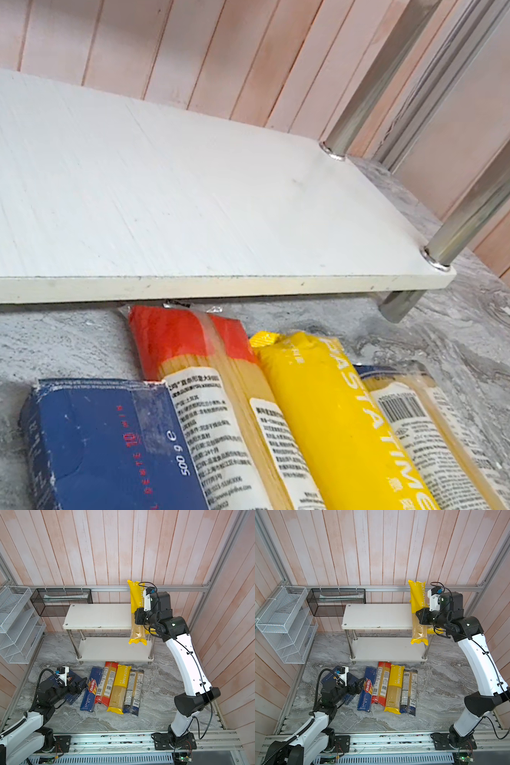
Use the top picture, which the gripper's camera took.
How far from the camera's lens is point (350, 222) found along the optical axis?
456 mm

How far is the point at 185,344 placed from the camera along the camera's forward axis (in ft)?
0.968

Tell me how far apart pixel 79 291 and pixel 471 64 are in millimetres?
801

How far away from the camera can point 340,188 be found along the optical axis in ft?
1.655

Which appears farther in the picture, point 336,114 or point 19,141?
point 336,114

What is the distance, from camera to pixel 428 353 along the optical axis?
19.79 inches

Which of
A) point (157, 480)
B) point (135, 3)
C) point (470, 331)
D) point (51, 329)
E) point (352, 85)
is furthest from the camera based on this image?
point (352, 85)

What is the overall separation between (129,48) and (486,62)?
55.7cm

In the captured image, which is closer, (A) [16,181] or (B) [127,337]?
(A) [16,181]

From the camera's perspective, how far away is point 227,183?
0.396 meters

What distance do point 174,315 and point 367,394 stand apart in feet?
0.470

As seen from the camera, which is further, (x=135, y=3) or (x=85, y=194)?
(x=135, y=3)

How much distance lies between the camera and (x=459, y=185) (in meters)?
0.886

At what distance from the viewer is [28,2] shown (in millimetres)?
487

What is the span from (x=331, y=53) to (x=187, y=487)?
0.654m

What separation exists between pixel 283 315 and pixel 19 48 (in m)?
0.352

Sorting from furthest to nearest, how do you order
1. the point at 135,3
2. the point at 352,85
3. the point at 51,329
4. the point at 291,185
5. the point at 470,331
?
the point at 352,85, the point at 470,331, the point at 135,3, the point at 291,185, the point at 51,329

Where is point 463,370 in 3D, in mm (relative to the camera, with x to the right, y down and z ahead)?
(195, 106, 513)

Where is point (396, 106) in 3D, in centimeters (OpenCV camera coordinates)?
(22.1, -21.8, 91.2)

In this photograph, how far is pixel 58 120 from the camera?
1.122 ft

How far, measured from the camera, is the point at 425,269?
0.459 meters

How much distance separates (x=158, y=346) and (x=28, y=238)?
9.4 centimetres

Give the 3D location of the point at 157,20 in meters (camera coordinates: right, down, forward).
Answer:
(-0.108, -0.229, 0.575)
